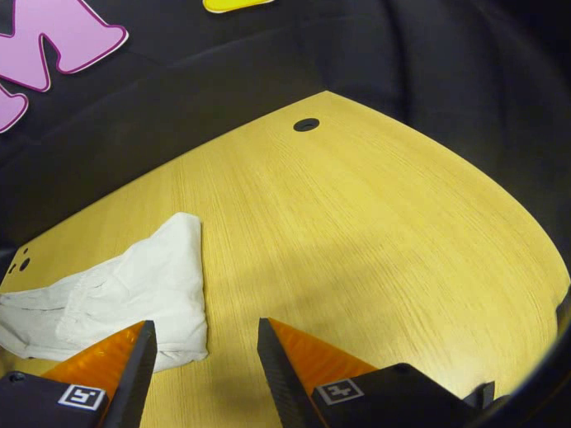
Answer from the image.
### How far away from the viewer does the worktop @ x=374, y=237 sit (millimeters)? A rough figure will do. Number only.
296

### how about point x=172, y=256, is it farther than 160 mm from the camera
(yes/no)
yes

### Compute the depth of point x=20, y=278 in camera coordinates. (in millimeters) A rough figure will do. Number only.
431

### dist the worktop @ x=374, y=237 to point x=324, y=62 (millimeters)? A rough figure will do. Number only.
535

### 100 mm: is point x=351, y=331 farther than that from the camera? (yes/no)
yes

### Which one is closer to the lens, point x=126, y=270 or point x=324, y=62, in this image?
point x=126, y=270

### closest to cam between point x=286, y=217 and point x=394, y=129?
point x=286, y=217

